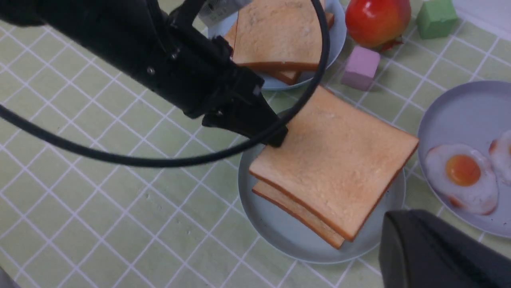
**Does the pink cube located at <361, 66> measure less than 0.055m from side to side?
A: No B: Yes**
B

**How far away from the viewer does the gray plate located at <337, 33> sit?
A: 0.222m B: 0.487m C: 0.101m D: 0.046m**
B

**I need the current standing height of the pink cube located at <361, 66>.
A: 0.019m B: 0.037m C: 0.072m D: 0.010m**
B

